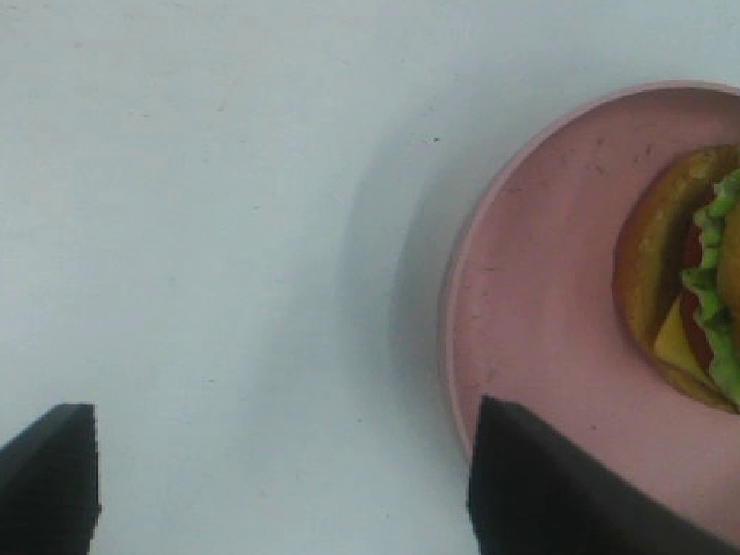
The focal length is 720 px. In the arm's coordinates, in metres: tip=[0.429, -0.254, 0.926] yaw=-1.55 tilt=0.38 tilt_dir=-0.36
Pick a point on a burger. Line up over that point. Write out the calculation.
Burger: at (692, 297)
Spot straight below the gripper: (210, 340)
Gap right in the image ≈ 0.167 m
Gap up in the image ≈ 0.019 m
Image right, in the arm's axes = (cos(yaw), sin(yaw)) = (cos(-1.55), sin(-1.55)) = (0.021, -1.000)
Image up, in the arm's axes = (-sin(yaw), cos(yaw)) = (1.000, 0.021)
Move = gap right × image right + gap up × image up = 0.167 × (0.021, -1.000) + 0.019 × (1.000, 0.021) = (0.023, -0.167) m
New position = tip + move = (0.429, -0.254) + (0.023, -0.167) = (0.452, -0.421) m
Length of the move = √(0.023² + (-0.167)²) = 0.169 m
Already lined up (within 0.02 m)? 0.169 ≥ 0.02, so no
